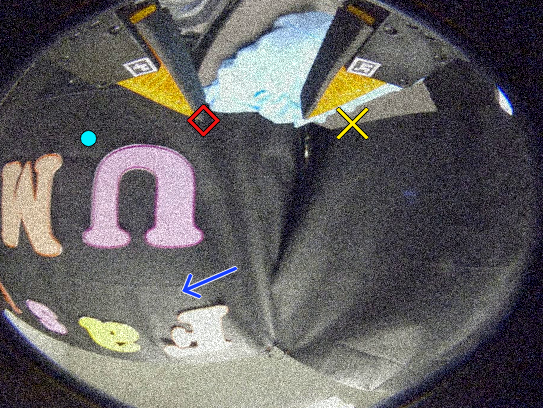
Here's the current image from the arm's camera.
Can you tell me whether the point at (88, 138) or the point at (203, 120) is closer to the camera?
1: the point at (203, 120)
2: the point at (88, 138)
2
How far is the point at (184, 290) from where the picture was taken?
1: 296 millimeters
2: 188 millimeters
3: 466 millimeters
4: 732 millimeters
3
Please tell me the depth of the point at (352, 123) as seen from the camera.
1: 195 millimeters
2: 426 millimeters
2
